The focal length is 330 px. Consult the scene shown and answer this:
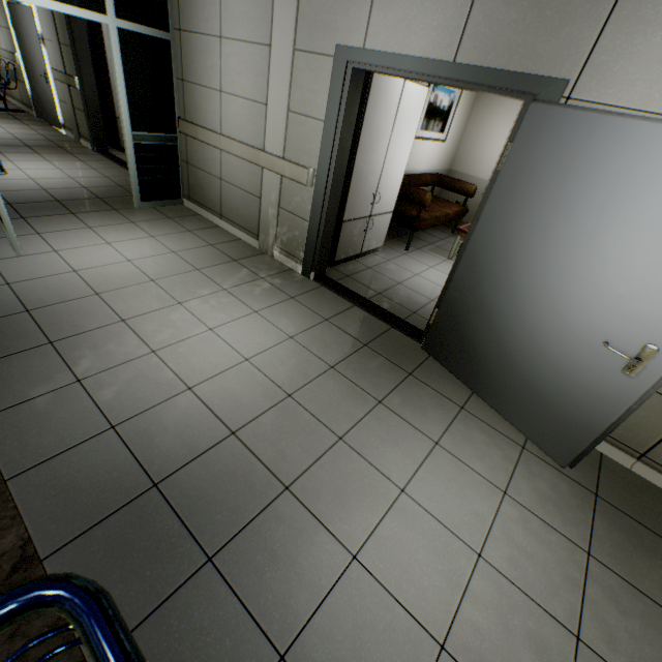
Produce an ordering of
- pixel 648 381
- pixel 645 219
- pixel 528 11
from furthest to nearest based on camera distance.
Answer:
pixel 528 11 → pixel 648 381 → pixel 645 219

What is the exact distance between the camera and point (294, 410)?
2373mm

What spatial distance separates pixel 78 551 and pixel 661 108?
372 cm

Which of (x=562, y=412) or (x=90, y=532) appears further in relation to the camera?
(x=562, y=412)

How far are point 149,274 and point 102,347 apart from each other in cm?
117

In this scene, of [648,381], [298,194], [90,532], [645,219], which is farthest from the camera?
[298,194]

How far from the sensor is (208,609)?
4.66ft

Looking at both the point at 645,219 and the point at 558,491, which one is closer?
the point at 645,219

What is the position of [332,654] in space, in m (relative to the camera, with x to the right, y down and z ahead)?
(0.01, 1.35, 1.38)

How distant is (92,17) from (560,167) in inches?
187

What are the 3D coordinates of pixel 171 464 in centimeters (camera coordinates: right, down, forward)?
(-91, 77, 189)

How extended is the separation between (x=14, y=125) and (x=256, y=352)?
881 cm

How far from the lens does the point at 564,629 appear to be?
1.61m

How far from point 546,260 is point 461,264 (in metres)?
0.63

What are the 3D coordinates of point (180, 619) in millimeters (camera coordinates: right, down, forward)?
(-628, 1202, 1381)

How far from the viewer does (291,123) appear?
343 cm

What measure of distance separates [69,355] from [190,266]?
1.65 meters

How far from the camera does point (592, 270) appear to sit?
78.7 inches

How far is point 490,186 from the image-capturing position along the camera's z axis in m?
2.48

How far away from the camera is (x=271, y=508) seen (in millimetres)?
1804

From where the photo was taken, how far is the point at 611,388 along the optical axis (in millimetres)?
2035

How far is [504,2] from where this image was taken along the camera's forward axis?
6.83 feet

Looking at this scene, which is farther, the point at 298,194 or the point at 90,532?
the point at 298,194
